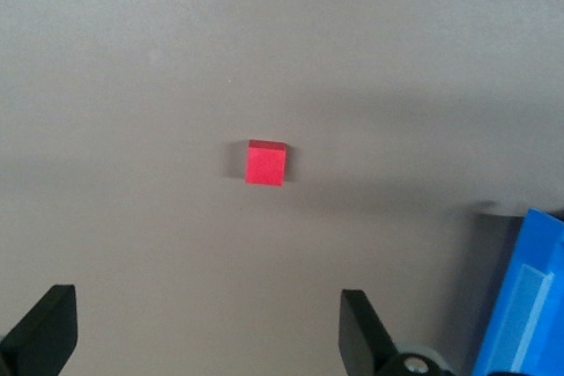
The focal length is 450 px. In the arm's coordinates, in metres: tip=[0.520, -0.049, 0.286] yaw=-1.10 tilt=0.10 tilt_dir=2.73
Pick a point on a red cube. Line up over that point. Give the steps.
Red cube: pixel (265, 159)
Going straight down, the gripper lands at: (246, 174)
Gap right in the image ≈ 0.017 m
Gap up in the image ≈ 0.015 m
Image right, in the arm's axes = (cos(yaw), sin(yaw)) = (cos(-1.10), sin(-1.10)) = (0.454, -0.891)
Image up, in the arm's axes = (-sin(yaw), cos(yaw)) = (0.891, 0.454)
Move = gap right × image right + gap up × image up = 0.017 × (0.454, -0.891) + 0.015 × (0.891, 0.454) = (0.021, -0.008) m
Goal = tip + move = (0.520, -0.049) + (0.021, -0.008) = (0.541, -0.057) m
Distance to move = √(0.021² + (-0.008)²) = 0.022 m
Lined up before moving (within 0.02 m)? 0.022 ≥ 0.02, so no
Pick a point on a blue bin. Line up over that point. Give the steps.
Blue bin: pixel (546, 327)
Going straight down, the gripper lands at: (246, 174)
Gap right in the image ≈ 0.264 m
Gap up in the image ≈ -0.134 m
Image right, in the arm's axes = (cos(yaw), sin(yaw)) = (cos(-1.10), sin(-1.10)) = (0.454, -0.891)
Image up, in the arm's axes = (-sin(yaw), cos(yaw)) = (0.891, 0.454)
Move = gap right × image right + gap up × image up = 0.264 × (0.454, -0.891) + (-0.134) × (0.891, 0.454) = (0.000, -0.296) m
Goal = tip + move = (0.520, -0.049) + (0.000, -0.296) = (0.520, -0.345) m
Distance to move = √(0.000² + (-0.296)²) = 0.296 m
Lined up before moving (within 0.02 m)? 0.296 ≥ 0.02, so no
